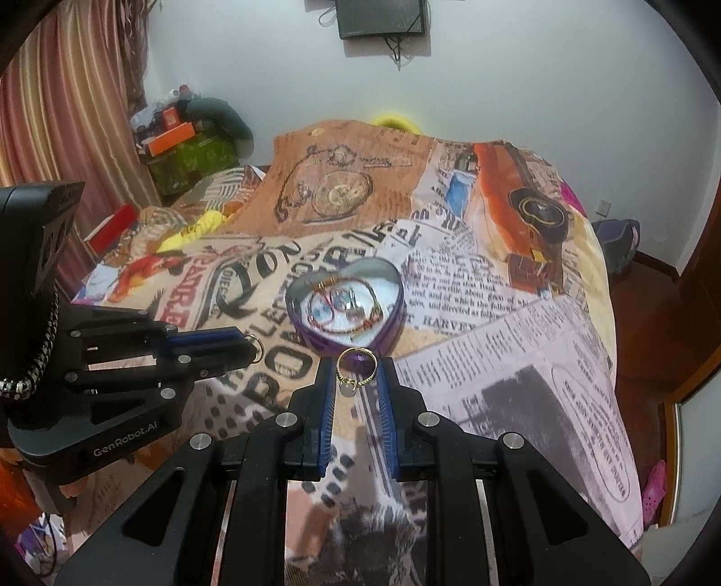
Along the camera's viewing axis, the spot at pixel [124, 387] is 8 cm out.
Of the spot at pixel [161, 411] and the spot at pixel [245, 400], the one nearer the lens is the spot at pixel [161, 411].
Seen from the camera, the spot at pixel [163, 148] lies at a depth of 112 cm.
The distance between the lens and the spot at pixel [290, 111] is 130 cm.
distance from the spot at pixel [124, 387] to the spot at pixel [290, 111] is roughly 166 cm
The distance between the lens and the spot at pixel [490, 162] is 57 cm.
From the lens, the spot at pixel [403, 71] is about 98 cm away.
